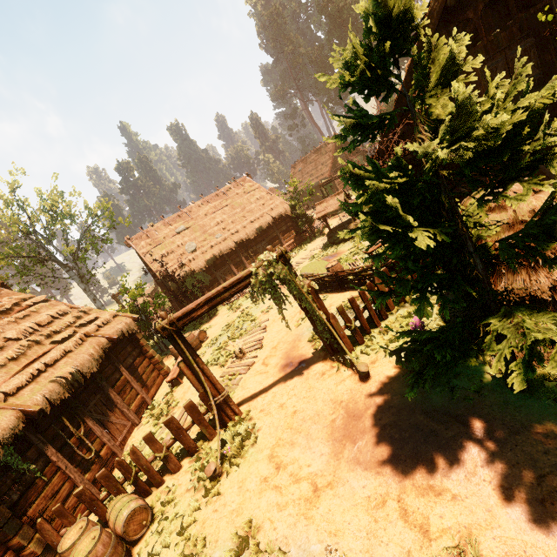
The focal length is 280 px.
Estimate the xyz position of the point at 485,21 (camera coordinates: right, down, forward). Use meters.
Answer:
(10.45, -13.01, 14.09)

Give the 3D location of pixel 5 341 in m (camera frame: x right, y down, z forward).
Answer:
(-9.64, 2.23, 9.84)

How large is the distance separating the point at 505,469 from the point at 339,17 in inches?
2726

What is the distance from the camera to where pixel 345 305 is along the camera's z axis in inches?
404

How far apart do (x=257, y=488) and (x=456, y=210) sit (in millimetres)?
6428

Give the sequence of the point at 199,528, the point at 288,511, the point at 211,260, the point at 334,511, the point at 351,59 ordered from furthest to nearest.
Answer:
the point at 211,260, the point at 199,528, the point at 288,511, the point at 334,511, the point at 351,59

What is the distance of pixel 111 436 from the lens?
1002 centimetres

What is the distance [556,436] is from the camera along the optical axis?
4145 millimetres

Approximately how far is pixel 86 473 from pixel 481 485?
34.1 ft

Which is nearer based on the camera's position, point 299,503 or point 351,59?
point 351,59

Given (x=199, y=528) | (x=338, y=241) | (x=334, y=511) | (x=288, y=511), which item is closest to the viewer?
(x=334, y=511)

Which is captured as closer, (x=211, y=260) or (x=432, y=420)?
(x=432, y=420)

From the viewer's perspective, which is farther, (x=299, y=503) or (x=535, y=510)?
(x=299, y=503)

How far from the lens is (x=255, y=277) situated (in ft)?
23.9

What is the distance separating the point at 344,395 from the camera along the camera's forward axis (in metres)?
6.82

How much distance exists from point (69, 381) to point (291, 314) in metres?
8.68

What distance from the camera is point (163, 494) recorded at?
7094mm

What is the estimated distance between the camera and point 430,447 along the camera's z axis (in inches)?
189

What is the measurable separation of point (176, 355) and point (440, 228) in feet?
46.6

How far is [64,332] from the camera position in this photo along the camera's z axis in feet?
35.3

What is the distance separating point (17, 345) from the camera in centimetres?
960

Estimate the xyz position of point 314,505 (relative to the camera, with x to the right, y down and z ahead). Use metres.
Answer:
(0.66, 4.12, 5.06)

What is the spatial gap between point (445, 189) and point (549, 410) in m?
3.99
